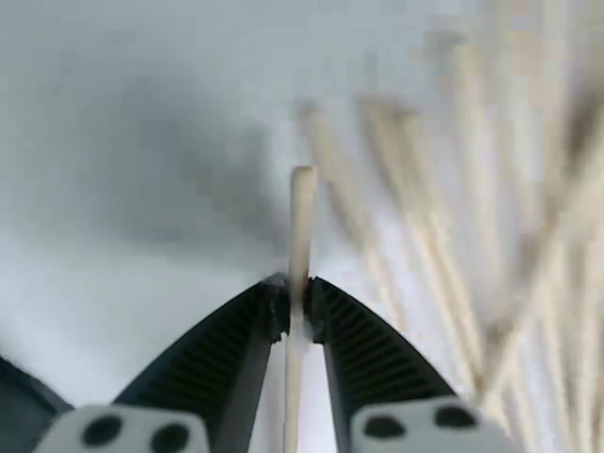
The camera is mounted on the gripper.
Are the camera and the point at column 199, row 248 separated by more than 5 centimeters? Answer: yep
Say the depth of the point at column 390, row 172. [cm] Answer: 12.5 centimeters
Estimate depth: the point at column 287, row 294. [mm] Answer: 135 millimeters
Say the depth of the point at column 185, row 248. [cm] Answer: 13.3 centimeters
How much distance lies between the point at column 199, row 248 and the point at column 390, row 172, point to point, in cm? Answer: 6.3 centimeters
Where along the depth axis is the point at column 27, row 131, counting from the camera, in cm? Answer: 11.5 centimeters
